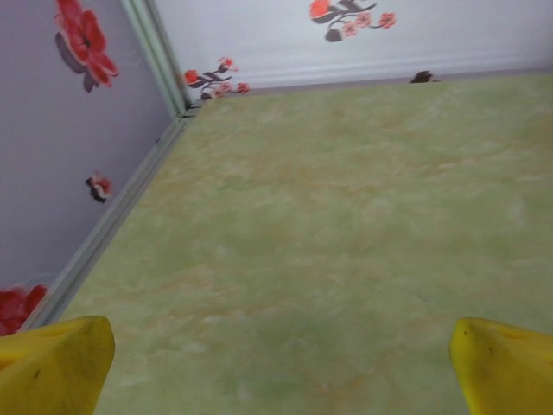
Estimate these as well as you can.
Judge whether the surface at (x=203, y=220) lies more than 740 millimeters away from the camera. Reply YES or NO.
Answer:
NO
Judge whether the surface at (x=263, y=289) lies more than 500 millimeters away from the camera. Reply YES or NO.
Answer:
NO
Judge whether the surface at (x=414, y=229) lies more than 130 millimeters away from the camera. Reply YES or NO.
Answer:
YES
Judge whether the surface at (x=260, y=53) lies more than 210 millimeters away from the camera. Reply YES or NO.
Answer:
YES
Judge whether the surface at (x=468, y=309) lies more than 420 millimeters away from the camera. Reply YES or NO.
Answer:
NO
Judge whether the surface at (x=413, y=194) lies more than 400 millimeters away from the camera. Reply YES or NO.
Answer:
NO
